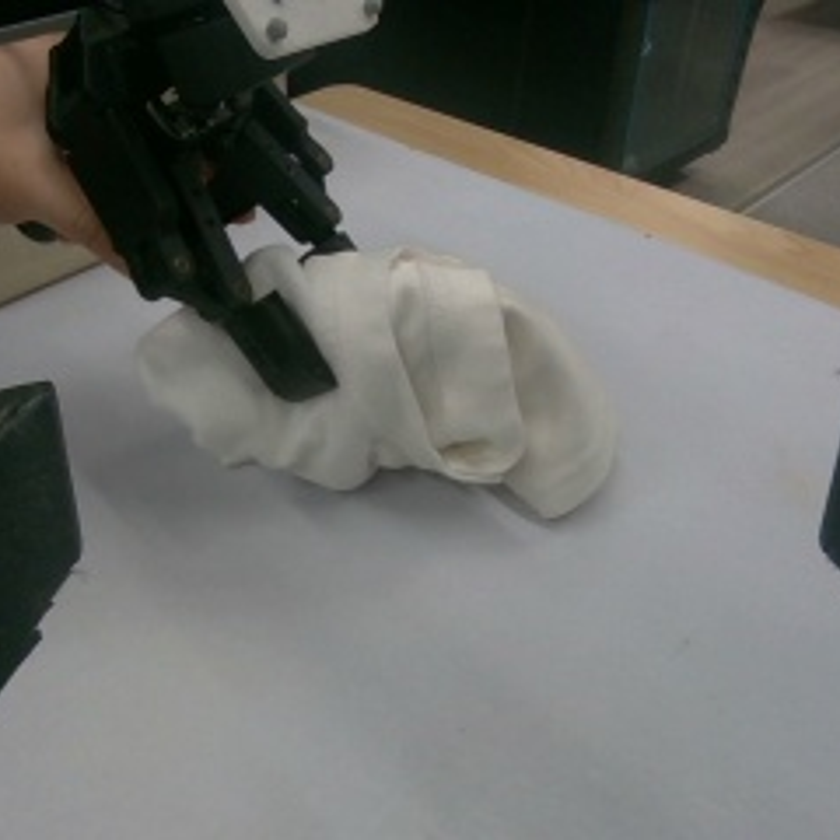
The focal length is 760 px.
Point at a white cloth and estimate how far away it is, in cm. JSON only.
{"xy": [470, 400], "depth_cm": 27.3}
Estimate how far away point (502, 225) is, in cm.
48.1
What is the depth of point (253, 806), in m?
0.225
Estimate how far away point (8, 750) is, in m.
0.241
